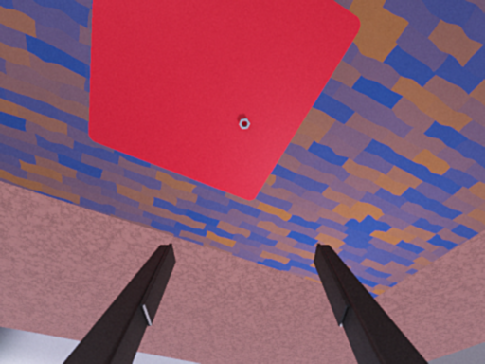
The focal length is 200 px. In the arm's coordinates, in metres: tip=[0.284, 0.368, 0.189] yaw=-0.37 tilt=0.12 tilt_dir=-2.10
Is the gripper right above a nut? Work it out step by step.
Nut: at (242, 125)
Spot straight below the gripper: (246, 122)
Offset right in the image ≈ -0.008 m
Offset up in the image ≈ -0.002 m
Image right, in the arm's axes = (cos(yaw), sin(yaw)) = (cos(-0.37), sin(-0.37)) = (0.932, -0.362)
Image up, in the arm's axes = (-sin(yaw), cos(yaw)) = (0.362, 0.932)
Move = offset right × image right + offset up × image up = -0.008 × (0.932, -0.362) + (-0.002) × (0.362, 0.932) = (-0.008, 0.001) m
Target = tip + move = (0.284, 0.368) + (-0.008, 0.001) = (0.276, 0.369) m
Distance to move = √((-0.008)² + 0.001²) = 0.008 m
Lined up (within 0.02 m)? 0.008 < 0.02, so yes
